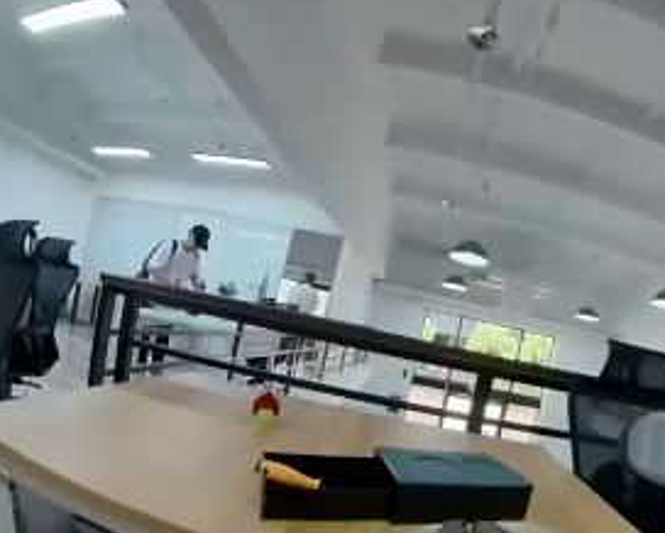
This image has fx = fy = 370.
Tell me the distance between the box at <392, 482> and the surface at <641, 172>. Approx. 505.7 centimeters
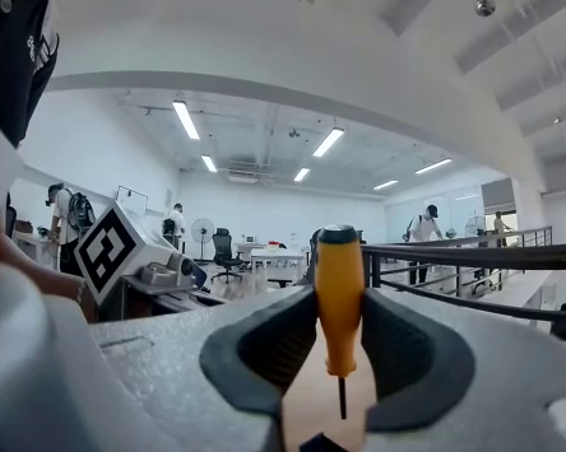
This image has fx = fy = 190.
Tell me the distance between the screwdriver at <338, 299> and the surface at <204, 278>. Approx. 208.4 centimeters
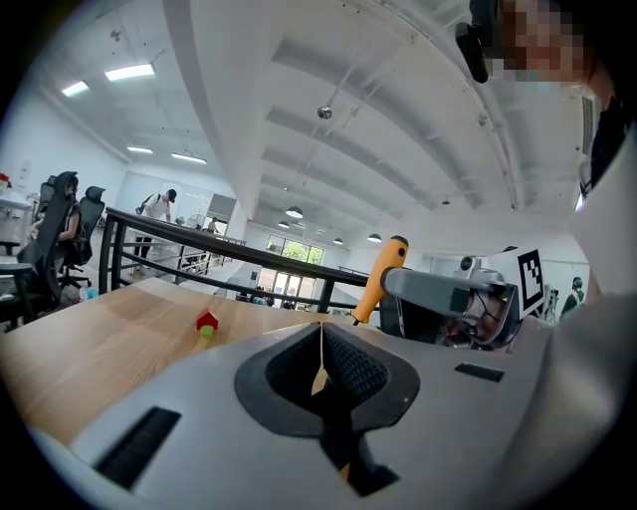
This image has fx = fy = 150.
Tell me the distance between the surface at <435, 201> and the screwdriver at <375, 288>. Approx. 565.4 centimeters
